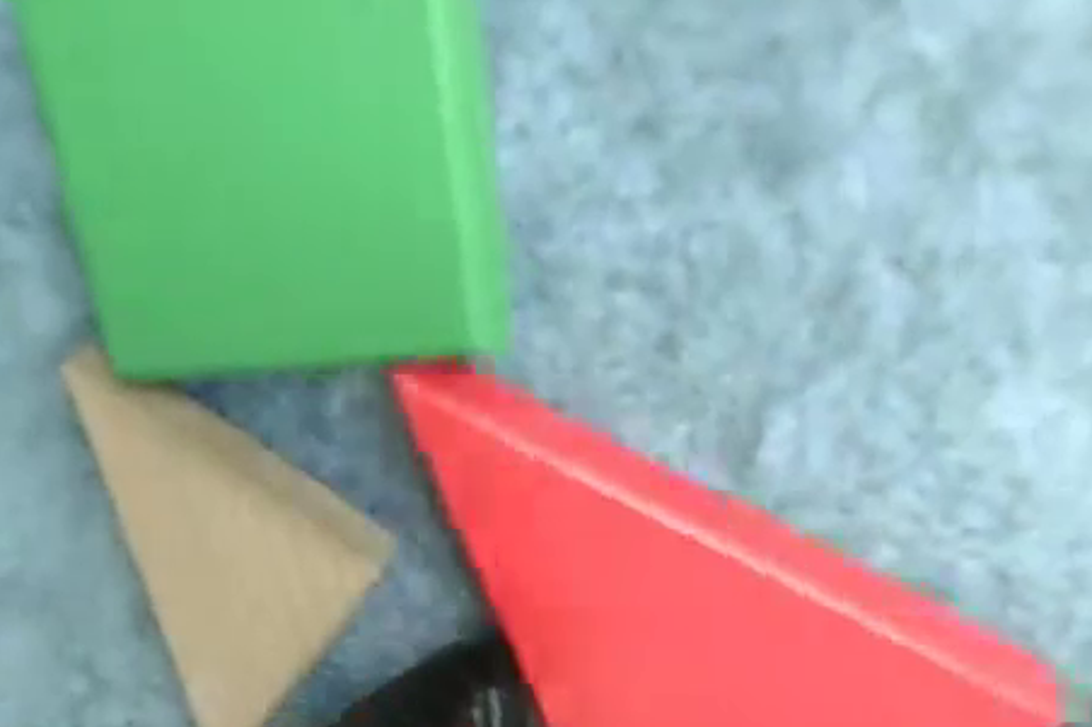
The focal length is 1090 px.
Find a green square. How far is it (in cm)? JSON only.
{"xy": [264, 76], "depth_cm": 8.3}
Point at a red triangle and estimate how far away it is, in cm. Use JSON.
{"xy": [779, 723], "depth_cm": 9.9}
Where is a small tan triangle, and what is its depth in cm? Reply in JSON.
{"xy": [252, 554], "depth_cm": 10.2}
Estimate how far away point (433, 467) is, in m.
0.10
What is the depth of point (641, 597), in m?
0.10
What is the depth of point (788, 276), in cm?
9.1
